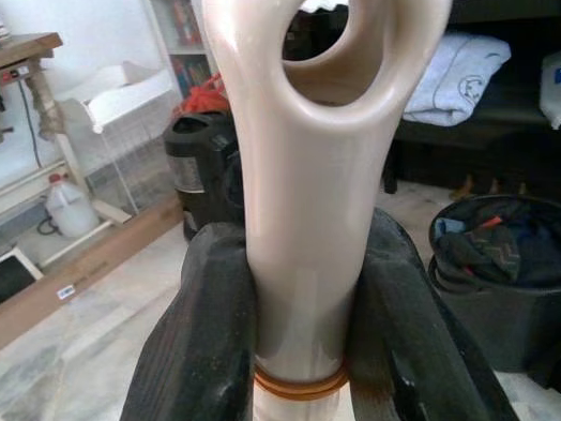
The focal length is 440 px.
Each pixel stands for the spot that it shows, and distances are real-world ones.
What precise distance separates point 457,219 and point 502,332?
0.745ft

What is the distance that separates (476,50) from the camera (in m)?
0.890

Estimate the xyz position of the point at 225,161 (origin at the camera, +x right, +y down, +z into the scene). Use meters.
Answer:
(-0.147, -0.132, 1.162)

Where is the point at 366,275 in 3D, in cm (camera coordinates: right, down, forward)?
(1.5, 1.1, 7.7)

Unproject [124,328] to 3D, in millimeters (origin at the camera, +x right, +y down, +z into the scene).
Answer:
(-425, 321, 1173)

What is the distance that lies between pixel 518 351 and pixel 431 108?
49.4 cm

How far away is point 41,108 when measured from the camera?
1439mm

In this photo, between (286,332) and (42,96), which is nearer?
(286,332)

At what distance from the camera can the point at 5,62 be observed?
116.8cm

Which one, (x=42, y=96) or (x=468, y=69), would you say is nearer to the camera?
(x=468, y=69)

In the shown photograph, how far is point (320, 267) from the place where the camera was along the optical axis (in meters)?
0.072

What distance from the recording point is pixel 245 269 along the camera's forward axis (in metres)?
0.074

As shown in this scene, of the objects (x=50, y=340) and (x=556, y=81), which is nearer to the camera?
(x=556, y=81)

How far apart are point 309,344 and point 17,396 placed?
125.1 cm

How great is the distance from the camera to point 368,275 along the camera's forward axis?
0.077 m

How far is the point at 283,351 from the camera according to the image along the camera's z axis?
8.3cm

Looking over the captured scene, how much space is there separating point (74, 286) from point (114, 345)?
0.296 meters

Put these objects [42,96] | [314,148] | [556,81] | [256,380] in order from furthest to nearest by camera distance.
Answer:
[42,96], [556,81], [256,380], [314,148]

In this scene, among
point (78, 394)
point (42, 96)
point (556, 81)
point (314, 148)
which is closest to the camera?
point (314, 148)

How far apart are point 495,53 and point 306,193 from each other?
0.982 metres

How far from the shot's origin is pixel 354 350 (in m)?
0.080

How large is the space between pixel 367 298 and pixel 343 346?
0.018m

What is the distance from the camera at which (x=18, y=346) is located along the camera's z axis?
1.195m
